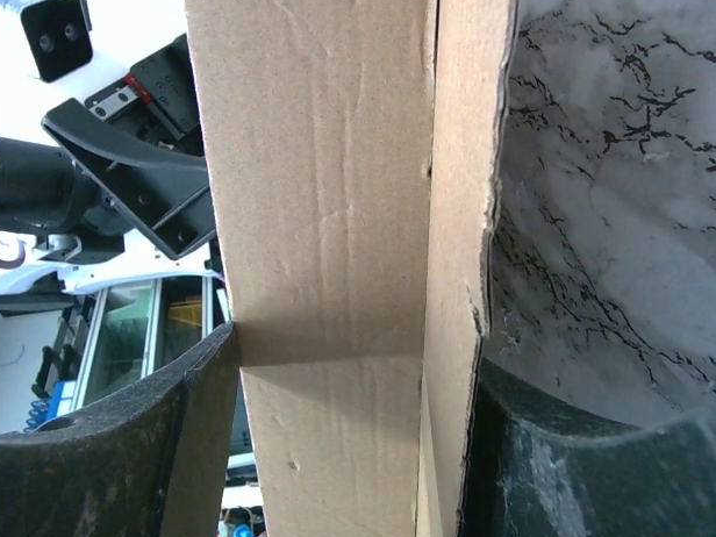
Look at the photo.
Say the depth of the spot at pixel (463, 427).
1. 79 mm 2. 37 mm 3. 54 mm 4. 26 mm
1

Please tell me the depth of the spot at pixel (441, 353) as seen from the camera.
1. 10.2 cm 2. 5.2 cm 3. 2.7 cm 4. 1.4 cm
1

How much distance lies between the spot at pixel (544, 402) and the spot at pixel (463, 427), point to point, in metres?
0.016 m

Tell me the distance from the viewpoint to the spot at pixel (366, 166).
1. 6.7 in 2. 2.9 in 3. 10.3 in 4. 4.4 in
4

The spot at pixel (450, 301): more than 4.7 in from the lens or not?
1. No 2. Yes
1

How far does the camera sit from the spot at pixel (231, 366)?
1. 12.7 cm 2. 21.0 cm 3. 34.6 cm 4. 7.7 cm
1

